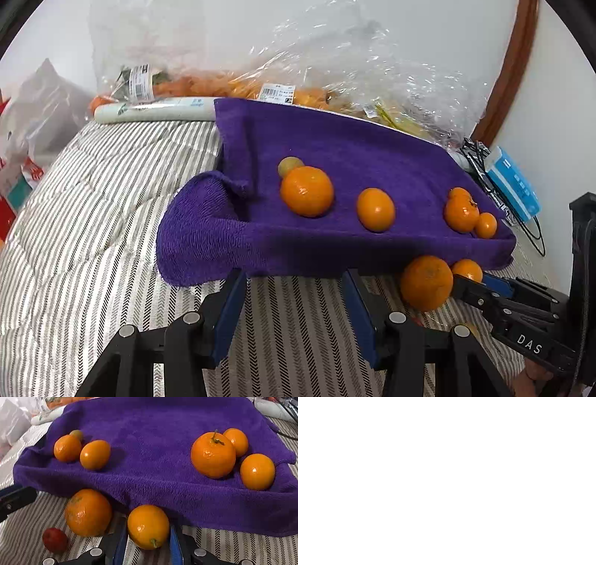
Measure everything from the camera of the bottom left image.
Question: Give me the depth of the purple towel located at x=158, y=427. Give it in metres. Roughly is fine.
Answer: around 0.22 metres

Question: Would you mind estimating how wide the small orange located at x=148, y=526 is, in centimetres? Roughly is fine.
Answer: around 3 centimetres

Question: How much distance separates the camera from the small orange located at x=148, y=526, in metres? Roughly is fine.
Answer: around 0.10 metres

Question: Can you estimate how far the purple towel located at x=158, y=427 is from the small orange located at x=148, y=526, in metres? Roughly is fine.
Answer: around 0.16 metres

